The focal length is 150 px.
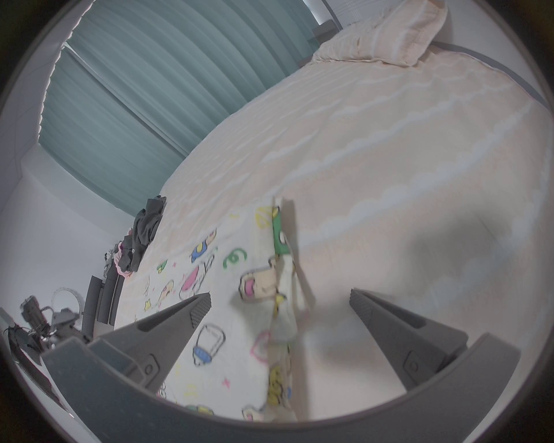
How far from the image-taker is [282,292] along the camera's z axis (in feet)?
0.321

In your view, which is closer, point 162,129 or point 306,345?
point 306,345

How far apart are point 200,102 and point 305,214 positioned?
1.542 m

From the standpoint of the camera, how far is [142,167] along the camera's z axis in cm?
132.3

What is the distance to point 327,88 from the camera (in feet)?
0.871

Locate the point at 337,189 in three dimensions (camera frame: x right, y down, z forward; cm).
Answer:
(5.5, -2.8, 12.7)

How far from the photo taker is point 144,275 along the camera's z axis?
35.8cm

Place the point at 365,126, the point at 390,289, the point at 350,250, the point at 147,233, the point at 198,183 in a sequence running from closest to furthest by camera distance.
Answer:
1. the point at 390,289
2. the point at 350,250
3. the point at 365,126
4. the point at 198,183
5. the point at 147,233

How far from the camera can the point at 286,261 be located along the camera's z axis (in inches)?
4.39

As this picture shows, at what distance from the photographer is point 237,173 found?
0.866ft

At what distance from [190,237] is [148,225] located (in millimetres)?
408

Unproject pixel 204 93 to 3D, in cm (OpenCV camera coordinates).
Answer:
(-62.2, -110.9, 96.5)

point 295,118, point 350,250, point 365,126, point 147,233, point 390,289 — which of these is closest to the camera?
point 390,289

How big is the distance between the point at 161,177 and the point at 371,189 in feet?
6.830

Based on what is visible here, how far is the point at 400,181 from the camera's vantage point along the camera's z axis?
9.6 cm

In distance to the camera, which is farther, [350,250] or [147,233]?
[147,233]

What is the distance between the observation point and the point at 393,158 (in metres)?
0.107

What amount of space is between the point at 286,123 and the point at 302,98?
13.1cm

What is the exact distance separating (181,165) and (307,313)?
1.424 m

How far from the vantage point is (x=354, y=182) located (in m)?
0.120

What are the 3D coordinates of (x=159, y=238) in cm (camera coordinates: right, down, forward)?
(-37.5, 5.3, 40.3)

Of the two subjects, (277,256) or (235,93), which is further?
(235,93)

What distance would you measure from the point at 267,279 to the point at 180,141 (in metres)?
1.726
